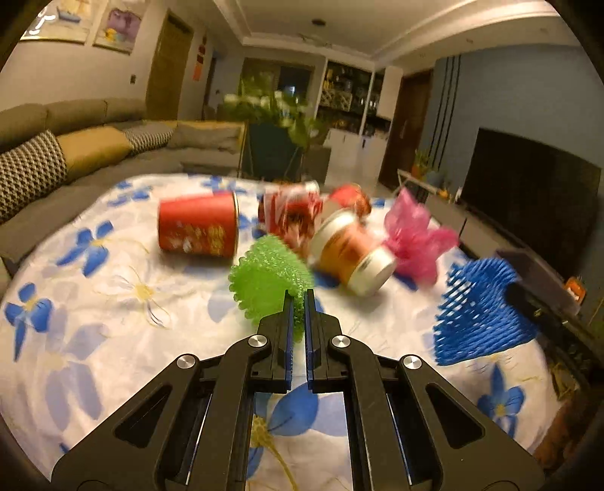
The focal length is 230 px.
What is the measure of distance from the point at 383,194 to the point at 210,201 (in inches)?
134.83

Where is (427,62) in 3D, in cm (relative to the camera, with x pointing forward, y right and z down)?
(244.1, 206.9, -289.2)

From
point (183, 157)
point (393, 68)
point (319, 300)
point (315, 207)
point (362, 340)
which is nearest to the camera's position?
point (362, 340)

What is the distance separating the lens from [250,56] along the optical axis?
363.9 centimetres

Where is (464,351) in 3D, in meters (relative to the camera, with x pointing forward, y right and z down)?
(0.109, 0.109, 0.072)

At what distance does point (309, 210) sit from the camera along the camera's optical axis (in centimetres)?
27.5

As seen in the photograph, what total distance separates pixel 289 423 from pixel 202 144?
6.813ft

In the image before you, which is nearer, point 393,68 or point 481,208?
point 481,208

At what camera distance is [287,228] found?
0.270 meters

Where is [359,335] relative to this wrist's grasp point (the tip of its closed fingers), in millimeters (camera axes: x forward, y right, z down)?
(57, 54, 48)

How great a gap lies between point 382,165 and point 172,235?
464.9cm

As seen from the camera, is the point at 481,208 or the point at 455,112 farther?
the point at 455,112

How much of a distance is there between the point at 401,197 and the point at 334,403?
10.60 inches

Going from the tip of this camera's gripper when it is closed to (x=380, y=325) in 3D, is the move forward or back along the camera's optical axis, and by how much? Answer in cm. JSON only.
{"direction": "forward", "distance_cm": 7.0}

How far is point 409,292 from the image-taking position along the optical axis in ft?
0.800

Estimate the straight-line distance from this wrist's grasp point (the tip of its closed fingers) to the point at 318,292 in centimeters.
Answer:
10.2

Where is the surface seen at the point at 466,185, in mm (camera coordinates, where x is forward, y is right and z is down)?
(1832, 1692, -565)

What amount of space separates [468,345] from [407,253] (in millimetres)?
168

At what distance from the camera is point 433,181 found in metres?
2.298

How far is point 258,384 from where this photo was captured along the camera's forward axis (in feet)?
0.212

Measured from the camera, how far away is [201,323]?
0.555 feet

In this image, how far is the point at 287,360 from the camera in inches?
2.89

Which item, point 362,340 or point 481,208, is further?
point 481,208

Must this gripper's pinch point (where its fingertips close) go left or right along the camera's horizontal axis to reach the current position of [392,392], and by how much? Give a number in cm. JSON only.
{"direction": "right", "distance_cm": 3.2}

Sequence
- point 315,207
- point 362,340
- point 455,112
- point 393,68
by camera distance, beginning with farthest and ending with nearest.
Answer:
point 393,68
point 455,112
point 315,207
point 362,340

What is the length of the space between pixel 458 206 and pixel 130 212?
2493 mm

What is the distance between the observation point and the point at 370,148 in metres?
4.229
